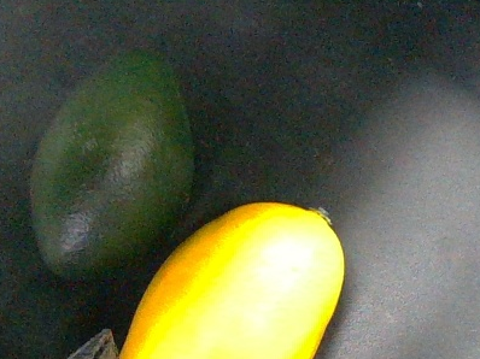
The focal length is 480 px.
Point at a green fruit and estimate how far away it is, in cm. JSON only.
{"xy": [111, 180], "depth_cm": 16.8}
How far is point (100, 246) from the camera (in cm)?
17.0
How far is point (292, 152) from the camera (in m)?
0.211
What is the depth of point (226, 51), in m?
0.228
